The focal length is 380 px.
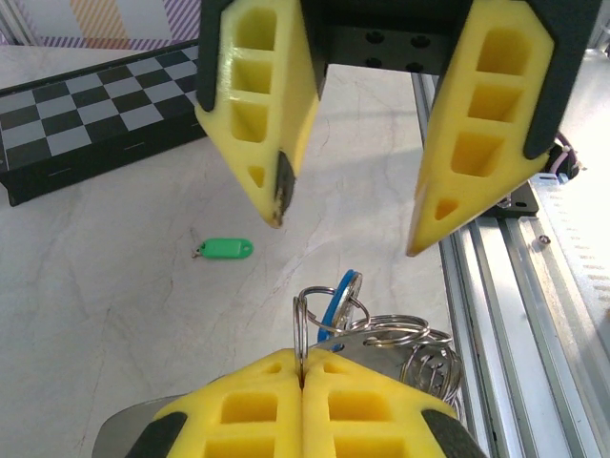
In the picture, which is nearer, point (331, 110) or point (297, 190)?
point (297, 190)

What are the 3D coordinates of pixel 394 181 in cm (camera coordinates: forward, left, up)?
(40.6, -10.3, 5.2)

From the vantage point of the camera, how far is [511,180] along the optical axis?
0.089 metres

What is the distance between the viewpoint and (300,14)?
0.099 metres

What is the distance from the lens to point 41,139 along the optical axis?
0.398 metres

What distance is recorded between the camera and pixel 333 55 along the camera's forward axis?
14.8cm

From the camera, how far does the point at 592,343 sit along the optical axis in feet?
0.927

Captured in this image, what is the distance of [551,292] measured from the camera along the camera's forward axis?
31.1 centimetres

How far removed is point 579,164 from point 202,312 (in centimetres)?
42.9

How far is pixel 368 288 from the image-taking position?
318mm

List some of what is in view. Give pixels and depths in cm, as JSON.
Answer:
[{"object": "chequered board", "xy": [85, 106], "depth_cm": 44.0}, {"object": "table", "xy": [114, 316], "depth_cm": 30.5}, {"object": "rail", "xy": [504, 285], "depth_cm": 31.8}]

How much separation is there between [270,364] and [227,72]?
75mm

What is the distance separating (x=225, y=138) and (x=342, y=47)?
7.0 cm

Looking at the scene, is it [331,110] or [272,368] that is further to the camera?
[331,110]

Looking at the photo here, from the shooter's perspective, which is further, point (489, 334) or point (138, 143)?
point (138, 143)

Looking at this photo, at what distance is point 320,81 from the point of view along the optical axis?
13.8 cm

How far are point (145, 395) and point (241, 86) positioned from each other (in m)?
0.243

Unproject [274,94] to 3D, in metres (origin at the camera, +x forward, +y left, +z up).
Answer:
(0.097, 0.007, 0.035)
